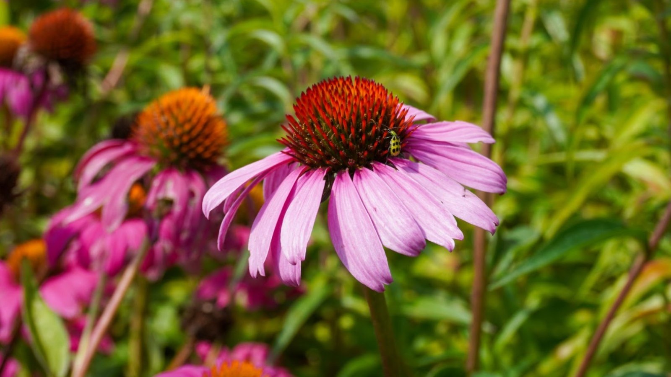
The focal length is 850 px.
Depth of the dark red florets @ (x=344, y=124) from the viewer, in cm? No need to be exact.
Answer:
25 centimetres
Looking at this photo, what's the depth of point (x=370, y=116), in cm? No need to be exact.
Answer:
25 centimetres
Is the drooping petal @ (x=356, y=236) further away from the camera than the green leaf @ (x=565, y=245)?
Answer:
no
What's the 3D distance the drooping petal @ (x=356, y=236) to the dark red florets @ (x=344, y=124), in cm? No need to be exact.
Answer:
5 centimetres
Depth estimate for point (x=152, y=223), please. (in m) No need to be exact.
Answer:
0.30 metres
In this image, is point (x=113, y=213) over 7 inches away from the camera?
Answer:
yes
